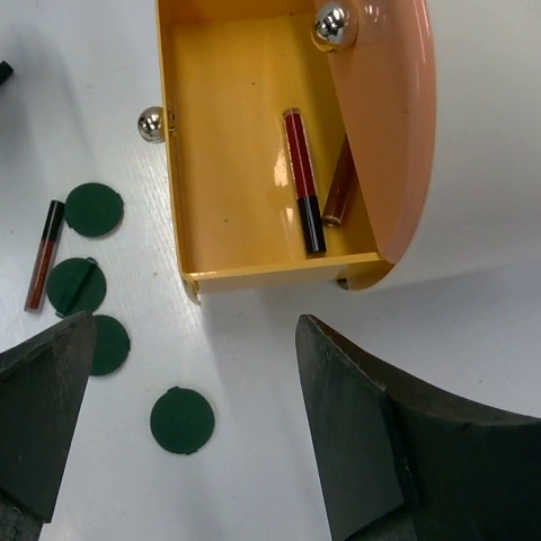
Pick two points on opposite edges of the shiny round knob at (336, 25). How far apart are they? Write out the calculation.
Physical size ≈ 1.9 cm
Opposite edges: (315, 25), (357, 25)
Size in the image = 357 - 315 = 42 px
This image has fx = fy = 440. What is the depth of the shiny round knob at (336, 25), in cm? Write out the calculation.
Distance from the camera = focal length * physical size / size in the image = 440 * 1.9 / 42 = 19.9 cm
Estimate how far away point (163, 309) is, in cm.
38.9
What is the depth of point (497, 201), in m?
0.183
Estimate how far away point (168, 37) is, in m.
0.308
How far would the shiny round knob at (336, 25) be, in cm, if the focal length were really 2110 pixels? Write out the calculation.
Distance from the camera = focal length * physical size / size in the image = 2110 * 1.9 / 42 = 95.5 cm
